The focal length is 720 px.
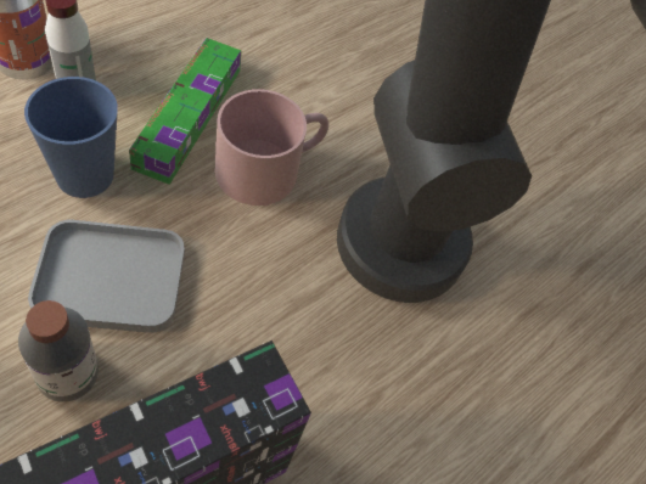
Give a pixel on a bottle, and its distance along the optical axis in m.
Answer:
(68, 37), 0.722 m

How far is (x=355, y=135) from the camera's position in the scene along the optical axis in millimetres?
840

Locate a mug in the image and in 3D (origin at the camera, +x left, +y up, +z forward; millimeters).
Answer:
[262,135], at (69, 120, 803)

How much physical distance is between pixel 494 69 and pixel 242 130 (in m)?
0.37

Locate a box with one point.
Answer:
(185, 111)

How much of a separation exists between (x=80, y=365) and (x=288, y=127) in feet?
1.09

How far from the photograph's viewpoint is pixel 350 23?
0.94 meters

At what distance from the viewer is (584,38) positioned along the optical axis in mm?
997

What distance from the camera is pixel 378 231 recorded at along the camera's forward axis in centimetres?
71.1

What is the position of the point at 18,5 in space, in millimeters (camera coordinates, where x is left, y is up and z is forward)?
(313, 244, 724)

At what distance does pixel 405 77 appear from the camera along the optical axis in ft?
1.98

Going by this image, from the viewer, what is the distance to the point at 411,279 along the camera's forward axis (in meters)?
0.71

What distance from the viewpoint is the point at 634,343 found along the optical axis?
75.1cm

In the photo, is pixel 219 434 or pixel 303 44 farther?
pixel 303 44

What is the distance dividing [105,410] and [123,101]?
359mm

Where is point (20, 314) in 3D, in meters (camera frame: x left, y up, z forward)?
(0.281, -0.067, 0.666)

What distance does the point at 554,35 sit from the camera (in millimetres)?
990

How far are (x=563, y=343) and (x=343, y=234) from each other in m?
0.25
